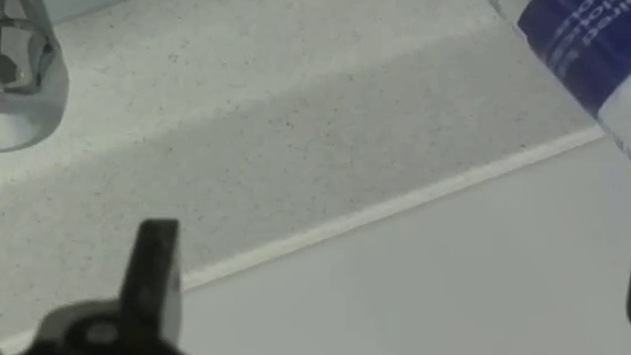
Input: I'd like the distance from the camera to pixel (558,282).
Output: 45 cm
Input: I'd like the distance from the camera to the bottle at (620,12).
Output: 38 cm
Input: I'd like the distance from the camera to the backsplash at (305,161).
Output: 47 cm
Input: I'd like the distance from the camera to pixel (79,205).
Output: 46 cm
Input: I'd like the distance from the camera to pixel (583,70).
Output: 39 cm
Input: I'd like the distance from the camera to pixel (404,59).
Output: 52 cm
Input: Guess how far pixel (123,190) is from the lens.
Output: 46 cm
